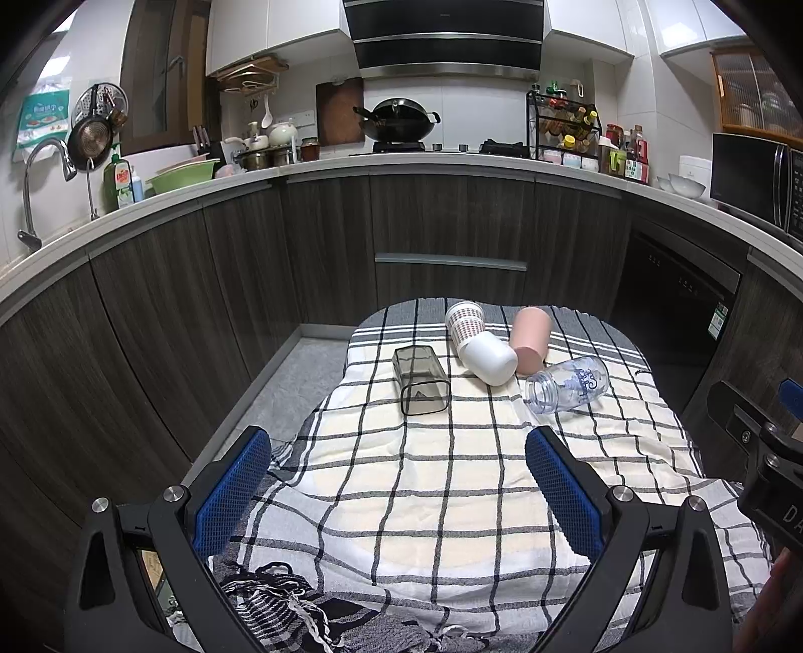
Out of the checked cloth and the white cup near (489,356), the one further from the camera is the white cup.
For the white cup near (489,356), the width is 8.6 cm.
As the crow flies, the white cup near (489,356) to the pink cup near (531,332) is 9.8 cm.
